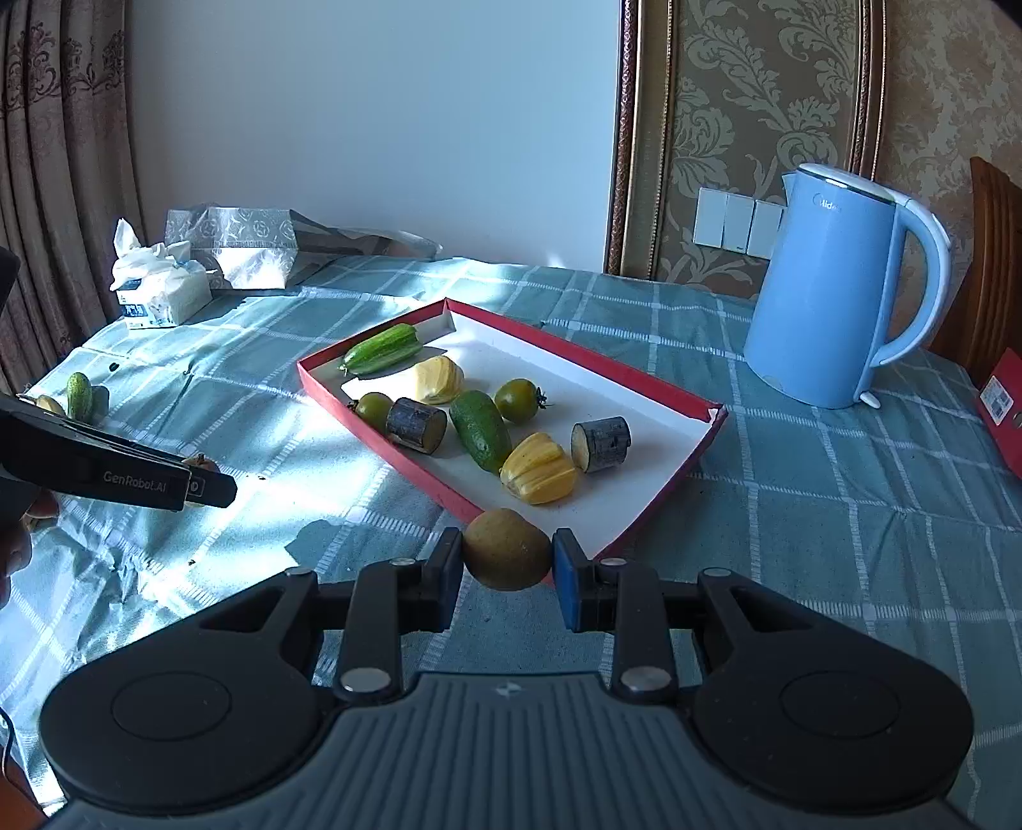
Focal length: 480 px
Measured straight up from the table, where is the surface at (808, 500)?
Around 0 millimetres.
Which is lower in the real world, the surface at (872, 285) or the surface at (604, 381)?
The surface at (604, 381).
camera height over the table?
Around 241 millimetres.
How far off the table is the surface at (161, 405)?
Around 0 millimetres.
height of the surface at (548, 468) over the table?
Around 23 millimetres.
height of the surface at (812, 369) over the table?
Around 34 millimetres.
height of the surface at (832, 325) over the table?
Around 83 millimetres.
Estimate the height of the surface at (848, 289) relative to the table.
Around 122 millimetres.
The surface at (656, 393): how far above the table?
Around 26 millimetres.
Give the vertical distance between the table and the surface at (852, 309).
Around 105 millimetres.
